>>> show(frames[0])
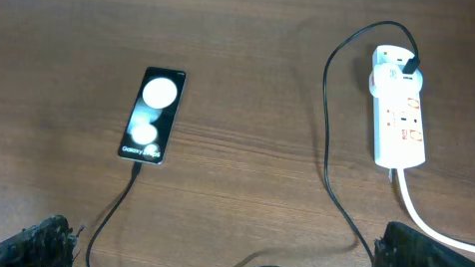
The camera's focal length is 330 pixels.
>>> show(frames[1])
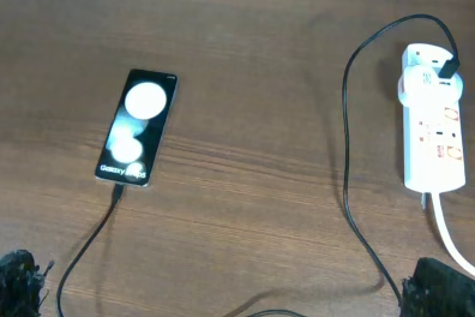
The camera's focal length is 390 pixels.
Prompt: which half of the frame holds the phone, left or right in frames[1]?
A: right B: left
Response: B

